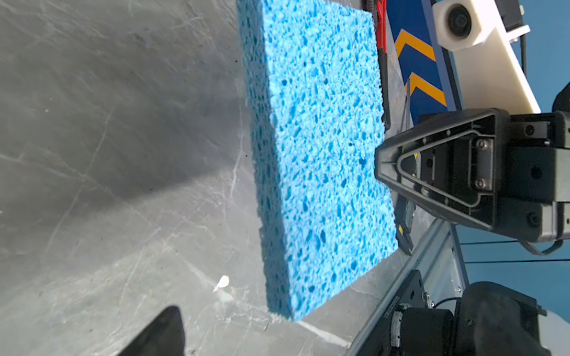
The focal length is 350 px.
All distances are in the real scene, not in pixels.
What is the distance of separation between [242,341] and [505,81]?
9.50 inches

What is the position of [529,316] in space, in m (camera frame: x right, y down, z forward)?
(0.244, 0.128, 0.339)

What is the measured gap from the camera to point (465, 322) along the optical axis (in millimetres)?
363

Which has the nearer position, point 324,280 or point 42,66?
point 324,280

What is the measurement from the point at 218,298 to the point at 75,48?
6.30 inches

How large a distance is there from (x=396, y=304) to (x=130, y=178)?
1.105 ft

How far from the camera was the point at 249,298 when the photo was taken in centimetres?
26.7

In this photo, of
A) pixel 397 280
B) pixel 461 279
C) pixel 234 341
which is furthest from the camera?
pixel 461 279

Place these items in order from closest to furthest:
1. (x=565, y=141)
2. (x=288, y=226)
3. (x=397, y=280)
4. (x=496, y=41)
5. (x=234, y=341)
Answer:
(x=288, y=226) → (x=565, y=141) → (x=496, y=41) → (x=234, y=341) → (x=397, y=280)

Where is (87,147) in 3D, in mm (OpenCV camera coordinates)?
(-99, -17, 195)

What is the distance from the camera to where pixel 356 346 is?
364 millimetres

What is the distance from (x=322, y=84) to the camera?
6.12 inches

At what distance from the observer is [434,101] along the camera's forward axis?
619 millimetres

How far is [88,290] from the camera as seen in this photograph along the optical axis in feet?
0.63

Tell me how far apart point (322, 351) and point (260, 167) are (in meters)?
0.23

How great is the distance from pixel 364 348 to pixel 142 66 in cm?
31.3

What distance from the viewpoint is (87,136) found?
195mm

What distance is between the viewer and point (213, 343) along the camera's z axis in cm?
24.1

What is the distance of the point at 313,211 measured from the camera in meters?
0.15

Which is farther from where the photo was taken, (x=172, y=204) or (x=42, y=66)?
(x=172, y=204)

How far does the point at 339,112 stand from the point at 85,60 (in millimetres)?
139

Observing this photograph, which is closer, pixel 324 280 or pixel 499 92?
pixel 324 280

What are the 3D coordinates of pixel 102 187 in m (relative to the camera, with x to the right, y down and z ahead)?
(-0.092, 0.003, 0.200)
